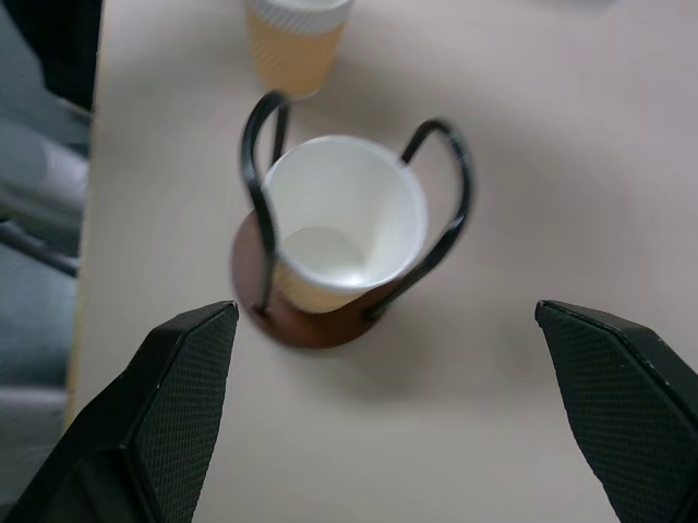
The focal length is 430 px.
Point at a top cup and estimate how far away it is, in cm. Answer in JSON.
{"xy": [295, 35], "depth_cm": 25.5}
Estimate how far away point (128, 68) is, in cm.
29.5
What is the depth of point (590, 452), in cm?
8.2
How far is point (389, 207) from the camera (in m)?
0.222
